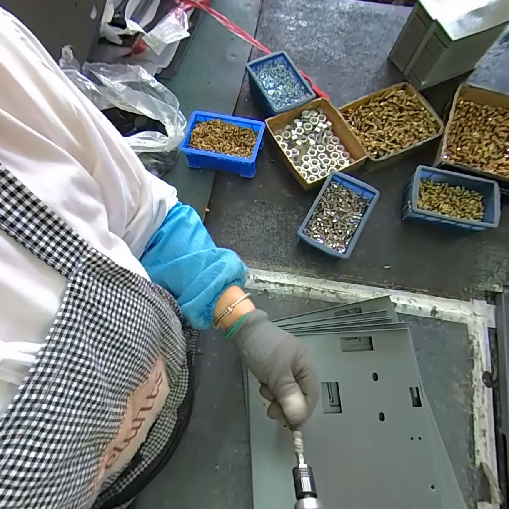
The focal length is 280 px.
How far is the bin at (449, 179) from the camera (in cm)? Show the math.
Opposite edges: (403, 191), (501, 206)
True span ~ 17.7 cm
Span in the image = sqrt((501 - 403)**2 + (206 - 191)**2) = 99 px
Depth = focal length * true span / span in the image = 280 * 17.7 / 99 = 50.1 cm
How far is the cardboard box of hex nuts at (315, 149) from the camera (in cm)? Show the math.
Opposite edges: (282, 113), (320, 184)
True span ~ 15.7 cm
Span in the image = sqrt((320 - 282)**2 + (184 - 113)**2) = 81 px
Depth = focal length * true span / span in the image = 280 * 15.7 / 81 = 54.3 cm
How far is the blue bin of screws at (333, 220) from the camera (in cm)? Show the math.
Opposite edges: (356, 178), (320, 251)
True span ~ 14.4 cm
Span in the image = sqrt((356 - 320)**2 + (251 - 178)**2) = 81 px
Depth = focal length * true span / span in the image = 280 * 14.4 / 81 = 49.8 cm
